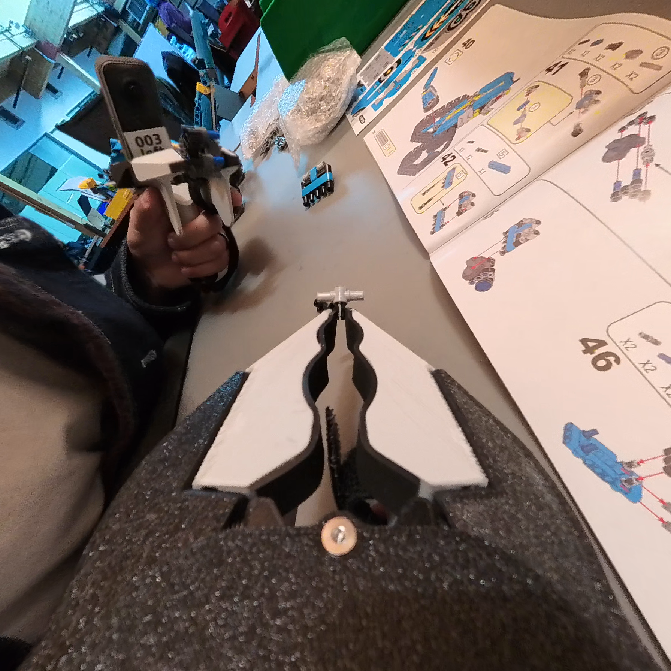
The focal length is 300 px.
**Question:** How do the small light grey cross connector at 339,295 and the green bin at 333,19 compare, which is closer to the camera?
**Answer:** The small light grey cross connector is the nearer one.

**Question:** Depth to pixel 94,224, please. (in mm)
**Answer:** It's about 3530 mm away.

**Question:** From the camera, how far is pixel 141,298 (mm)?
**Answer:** The depth is 353 mm.

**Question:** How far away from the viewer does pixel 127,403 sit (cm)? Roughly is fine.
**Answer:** Around 28 cm.

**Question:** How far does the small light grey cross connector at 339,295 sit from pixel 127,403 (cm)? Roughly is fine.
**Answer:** Looks like 25 cm.

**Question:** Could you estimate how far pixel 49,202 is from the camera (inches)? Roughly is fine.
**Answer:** Around 184 in.

